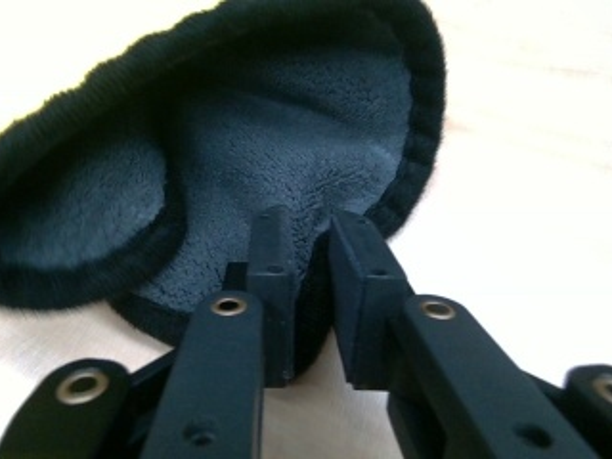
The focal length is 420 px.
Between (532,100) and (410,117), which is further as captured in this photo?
(532,100)

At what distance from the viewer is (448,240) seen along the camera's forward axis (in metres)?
0.122

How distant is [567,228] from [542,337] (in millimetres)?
36

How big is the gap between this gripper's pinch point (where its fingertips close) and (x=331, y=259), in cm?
1.6

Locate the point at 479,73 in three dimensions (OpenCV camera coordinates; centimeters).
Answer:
(6.3, -5.7, 15.6)

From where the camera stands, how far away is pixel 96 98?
88 millimetres

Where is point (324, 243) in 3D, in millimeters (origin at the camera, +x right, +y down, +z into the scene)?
(4, 4, 105)

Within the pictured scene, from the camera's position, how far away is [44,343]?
0.111 meters

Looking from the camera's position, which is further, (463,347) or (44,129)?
(44,129)

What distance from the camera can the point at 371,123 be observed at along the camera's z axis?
0.123 meters

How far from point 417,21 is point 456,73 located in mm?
46

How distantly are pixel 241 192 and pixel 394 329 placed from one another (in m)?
0.060

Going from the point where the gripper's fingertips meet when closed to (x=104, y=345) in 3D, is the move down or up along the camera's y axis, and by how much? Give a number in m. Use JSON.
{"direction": "down", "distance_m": 0.021}

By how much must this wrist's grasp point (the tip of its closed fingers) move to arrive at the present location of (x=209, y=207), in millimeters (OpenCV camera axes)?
(-27, -13, 2)

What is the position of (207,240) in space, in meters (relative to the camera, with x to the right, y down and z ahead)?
(-0.026, 0.003, 0.109)

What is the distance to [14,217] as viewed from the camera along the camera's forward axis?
89mm

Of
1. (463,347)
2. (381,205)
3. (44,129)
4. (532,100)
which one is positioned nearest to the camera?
(463,347)

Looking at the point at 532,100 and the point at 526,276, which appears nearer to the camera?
the point at 526,276

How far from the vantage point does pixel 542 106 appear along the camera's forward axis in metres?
0.151

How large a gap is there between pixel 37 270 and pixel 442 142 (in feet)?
0.379

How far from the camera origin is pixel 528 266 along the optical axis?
0.121 m

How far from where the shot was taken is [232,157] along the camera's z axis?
0.119m

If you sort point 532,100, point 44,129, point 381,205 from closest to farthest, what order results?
point 44,129, point 381,205, point 532,100

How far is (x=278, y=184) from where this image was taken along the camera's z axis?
113 millimetres

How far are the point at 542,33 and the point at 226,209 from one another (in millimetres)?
146

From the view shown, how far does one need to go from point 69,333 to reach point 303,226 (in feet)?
0.213

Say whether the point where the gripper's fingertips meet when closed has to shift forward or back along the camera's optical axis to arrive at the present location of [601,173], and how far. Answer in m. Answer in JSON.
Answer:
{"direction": "forward", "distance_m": 0.027}
